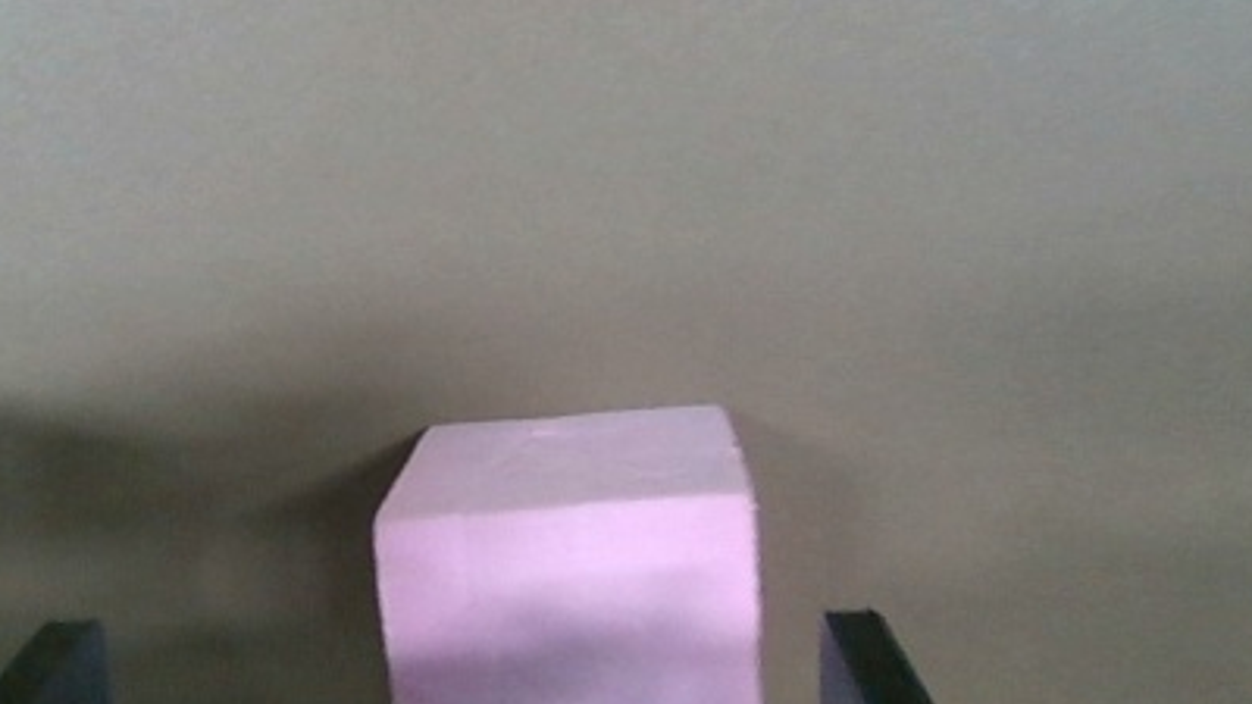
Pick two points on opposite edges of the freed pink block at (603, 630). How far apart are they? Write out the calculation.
Physical size: about 5.7 cm
Edges: (386, 646), (757, 620)
Size in the image = sqrt((757 - 386)^2 + (646 - 620)^2) = 372 px
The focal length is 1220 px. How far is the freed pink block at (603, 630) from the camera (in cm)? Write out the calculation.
Depth = focal length * physical size / size in the image = 1220 * 5.7 / 372 = 18.7 cm
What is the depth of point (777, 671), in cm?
26.0
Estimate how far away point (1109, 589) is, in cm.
25.6
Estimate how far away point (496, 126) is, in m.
0.26
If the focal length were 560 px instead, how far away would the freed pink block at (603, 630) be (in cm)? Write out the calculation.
Depth = focal length * physical size / size in the image = 560 * 5.7 / 372 = 8.6 cm
